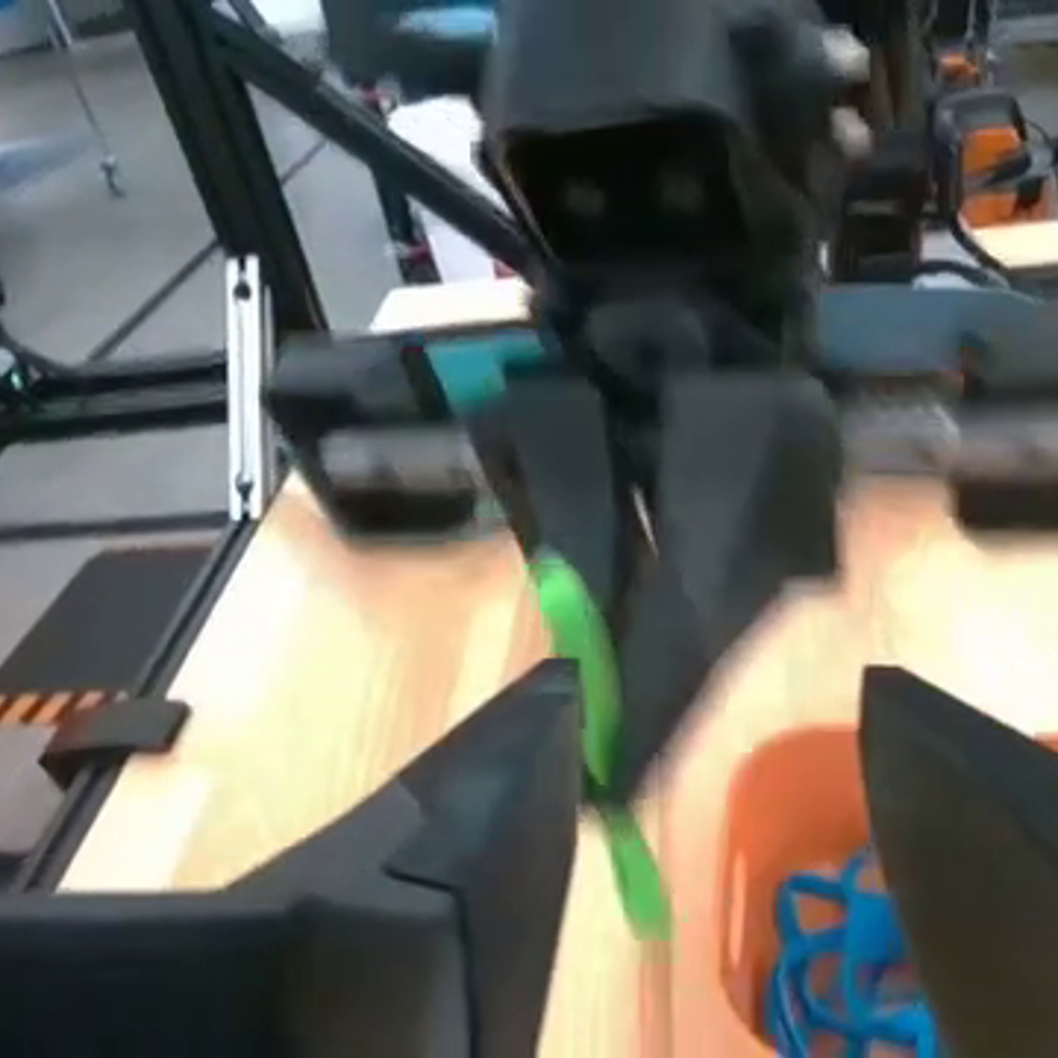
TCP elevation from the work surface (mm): 209
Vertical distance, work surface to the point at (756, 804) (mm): 45
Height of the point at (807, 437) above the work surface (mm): 196
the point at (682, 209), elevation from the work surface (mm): 227
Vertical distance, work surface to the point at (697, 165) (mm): 237
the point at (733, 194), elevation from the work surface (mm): 230
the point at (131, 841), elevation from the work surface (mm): 0
